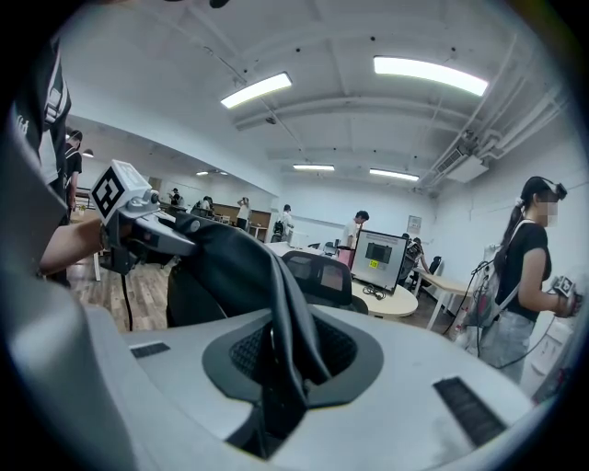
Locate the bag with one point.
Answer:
(277, 295)

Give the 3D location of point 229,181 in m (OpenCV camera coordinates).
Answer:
(-3.256, -2.423, 6.459)

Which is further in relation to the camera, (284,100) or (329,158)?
(329,158)

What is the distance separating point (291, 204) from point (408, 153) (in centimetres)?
431.5

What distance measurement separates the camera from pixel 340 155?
12.243 feet

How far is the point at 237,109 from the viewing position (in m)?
2.626

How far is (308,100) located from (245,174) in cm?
276.8

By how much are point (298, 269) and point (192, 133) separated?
3752 mm

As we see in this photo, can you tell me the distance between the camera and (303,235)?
2.384 m

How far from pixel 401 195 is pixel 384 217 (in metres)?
1.001

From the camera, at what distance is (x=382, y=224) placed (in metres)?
4.182

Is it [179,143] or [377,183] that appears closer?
[179,143]

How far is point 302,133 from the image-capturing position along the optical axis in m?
3.321

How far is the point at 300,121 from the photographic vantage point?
111.99 inches

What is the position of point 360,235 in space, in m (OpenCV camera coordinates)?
(0.613, 0.052, 1.204)

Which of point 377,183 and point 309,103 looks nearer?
point 309,103

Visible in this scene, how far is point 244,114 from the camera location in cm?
280.2

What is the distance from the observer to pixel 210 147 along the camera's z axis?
285.0 centimetres
